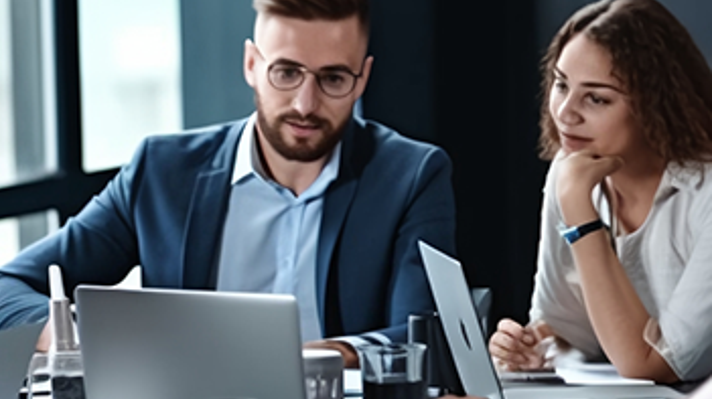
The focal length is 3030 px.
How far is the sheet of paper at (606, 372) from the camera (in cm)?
347.1
